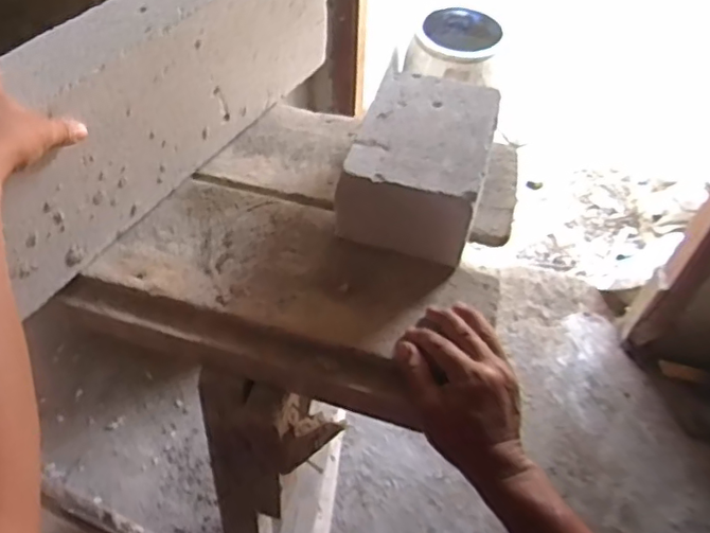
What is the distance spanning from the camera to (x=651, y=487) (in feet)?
4.769

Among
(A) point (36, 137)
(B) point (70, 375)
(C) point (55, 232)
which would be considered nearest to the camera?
(A) point (36, 137)

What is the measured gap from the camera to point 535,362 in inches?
66.53

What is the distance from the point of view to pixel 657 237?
1881 millimetres

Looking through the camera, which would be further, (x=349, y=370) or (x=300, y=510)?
(x=300, y=510)

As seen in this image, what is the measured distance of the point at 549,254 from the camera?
6.560 ft

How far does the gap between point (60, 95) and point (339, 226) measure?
0.986ft

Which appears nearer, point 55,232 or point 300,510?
point 55,232

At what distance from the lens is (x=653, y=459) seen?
149.4 cm

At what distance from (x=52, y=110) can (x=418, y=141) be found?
0.348 metres

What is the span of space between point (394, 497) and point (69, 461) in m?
0.798

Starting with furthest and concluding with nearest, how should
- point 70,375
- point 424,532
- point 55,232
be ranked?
point 70,375 > point 424,532 > point 55,232

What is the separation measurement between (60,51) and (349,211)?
0.319 metres

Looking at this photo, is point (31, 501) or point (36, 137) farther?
point (36, 137)

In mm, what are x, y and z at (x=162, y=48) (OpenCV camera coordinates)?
(-191, -217, 576)

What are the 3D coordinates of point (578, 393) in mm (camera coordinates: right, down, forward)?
(535, 301, 1616)

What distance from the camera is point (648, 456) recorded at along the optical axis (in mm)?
1504

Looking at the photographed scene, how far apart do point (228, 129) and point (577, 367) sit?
1.236m

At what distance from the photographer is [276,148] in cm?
76.3

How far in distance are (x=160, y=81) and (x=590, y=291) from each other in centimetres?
149.6

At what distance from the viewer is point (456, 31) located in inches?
88.67

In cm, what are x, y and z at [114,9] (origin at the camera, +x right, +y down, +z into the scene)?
(-24.8, -26.6, 59.1)

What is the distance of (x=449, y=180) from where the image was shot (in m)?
0.591
